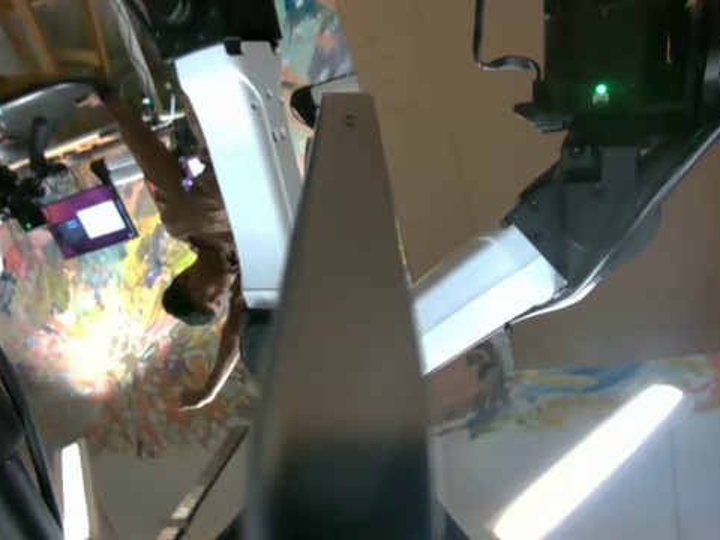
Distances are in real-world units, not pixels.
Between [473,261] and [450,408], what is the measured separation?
2.665 meters

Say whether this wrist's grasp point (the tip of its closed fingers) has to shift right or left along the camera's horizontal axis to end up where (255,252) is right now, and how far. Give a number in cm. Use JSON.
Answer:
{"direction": "left", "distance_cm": 7.6}

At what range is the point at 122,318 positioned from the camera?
2903 mm

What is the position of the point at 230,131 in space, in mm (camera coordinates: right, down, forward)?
(-91, -97, 336)

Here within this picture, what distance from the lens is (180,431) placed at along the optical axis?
311.9cm

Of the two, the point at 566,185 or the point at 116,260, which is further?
the point at 116,260

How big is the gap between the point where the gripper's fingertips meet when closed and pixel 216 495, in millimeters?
2928

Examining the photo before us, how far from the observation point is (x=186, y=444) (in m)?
3.143

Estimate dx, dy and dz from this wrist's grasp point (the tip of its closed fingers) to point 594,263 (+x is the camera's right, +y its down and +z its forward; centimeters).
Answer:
(12.6, -3.7, 16.1)

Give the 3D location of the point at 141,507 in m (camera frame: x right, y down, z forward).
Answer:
(-1.303, 1.419, 2.840)

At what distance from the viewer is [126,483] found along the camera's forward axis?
305.8 cm

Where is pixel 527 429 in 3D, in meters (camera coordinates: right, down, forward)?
(0.946, 0.905, 2.765)

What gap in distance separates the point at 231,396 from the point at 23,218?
192.4 centimetres

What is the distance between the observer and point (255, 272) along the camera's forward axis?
0.373 meters

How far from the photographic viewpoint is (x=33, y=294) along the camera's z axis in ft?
9.569

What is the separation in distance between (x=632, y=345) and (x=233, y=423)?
8.670ft

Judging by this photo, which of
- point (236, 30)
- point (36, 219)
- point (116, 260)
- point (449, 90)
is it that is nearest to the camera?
point (236, 30)

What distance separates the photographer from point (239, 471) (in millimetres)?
2855

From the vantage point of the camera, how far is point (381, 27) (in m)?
0.807

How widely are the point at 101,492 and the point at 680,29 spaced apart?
142.87 inches

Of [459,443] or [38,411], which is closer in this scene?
[459,443]

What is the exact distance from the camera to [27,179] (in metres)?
1.295

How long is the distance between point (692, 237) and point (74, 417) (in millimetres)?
3590

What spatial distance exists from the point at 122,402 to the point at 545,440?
2624 mm

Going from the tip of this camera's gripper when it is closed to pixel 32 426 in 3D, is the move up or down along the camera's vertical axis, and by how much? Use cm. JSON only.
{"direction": "down", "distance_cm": 3.0}

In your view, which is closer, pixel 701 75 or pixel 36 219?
pixel 701 75

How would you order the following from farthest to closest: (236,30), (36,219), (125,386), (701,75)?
(125,386)
(36,219)
(236,30)
(701,75)
